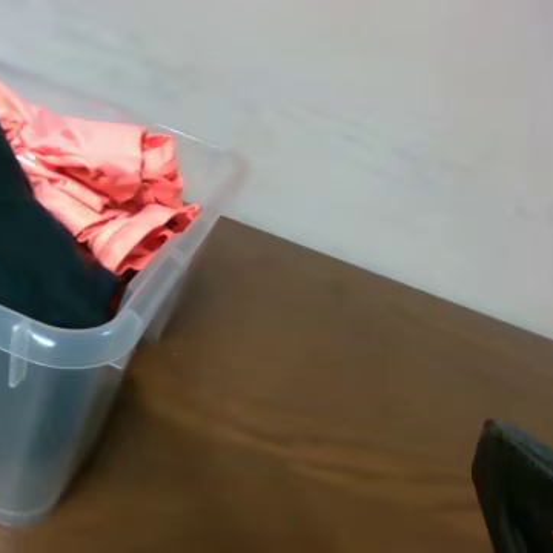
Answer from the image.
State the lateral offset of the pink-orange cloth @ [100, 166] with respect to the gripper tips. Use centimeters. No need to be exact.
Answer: left: 8 centimeters
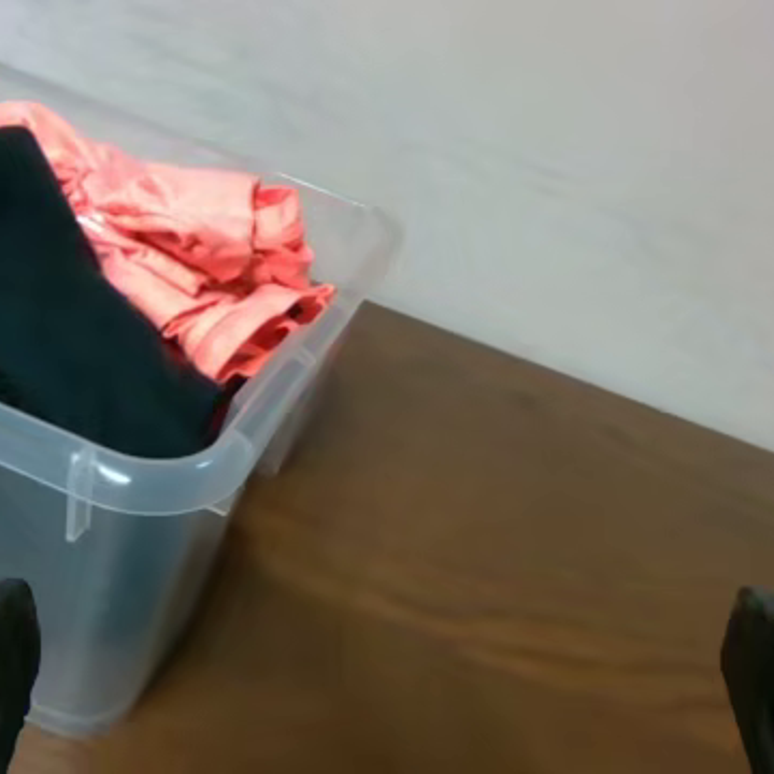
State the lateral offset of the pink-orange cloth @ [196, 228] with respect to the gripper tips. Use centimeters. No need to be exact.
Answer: left: 9 centimeters
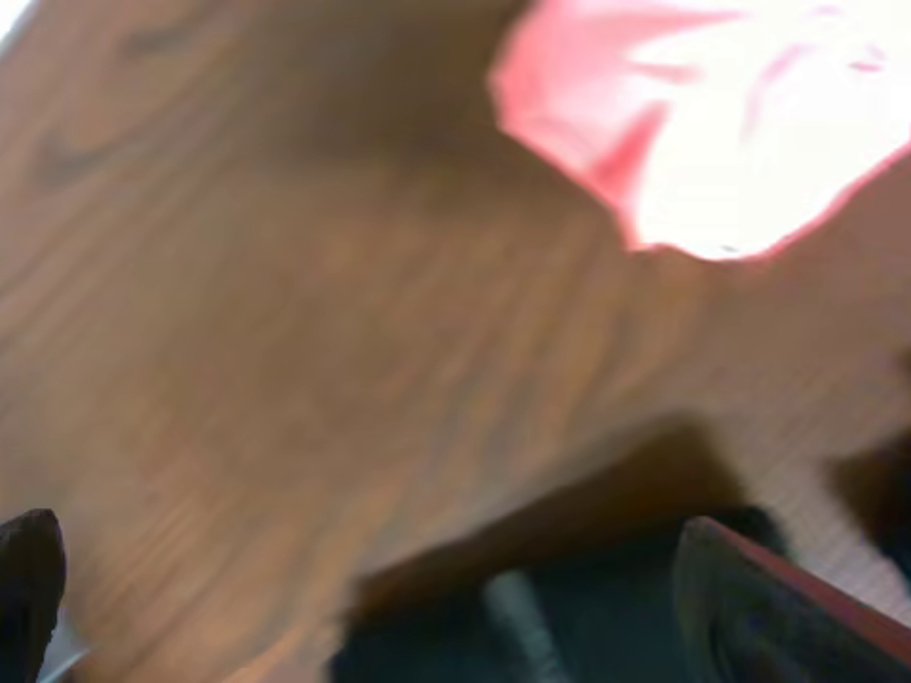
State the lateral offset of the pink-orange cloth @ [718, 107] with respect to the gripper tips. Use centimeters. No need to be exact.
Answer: right: 11 centimeters
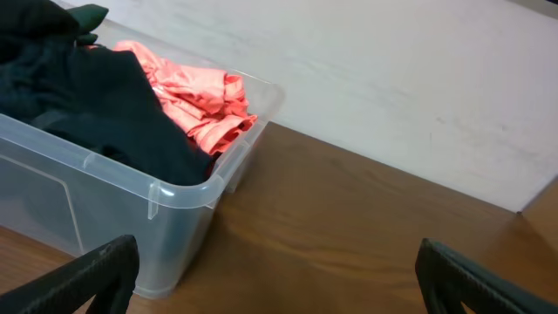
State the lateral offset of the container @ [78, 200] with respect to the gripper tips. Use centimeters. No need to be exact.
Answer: left: 14 centimeters
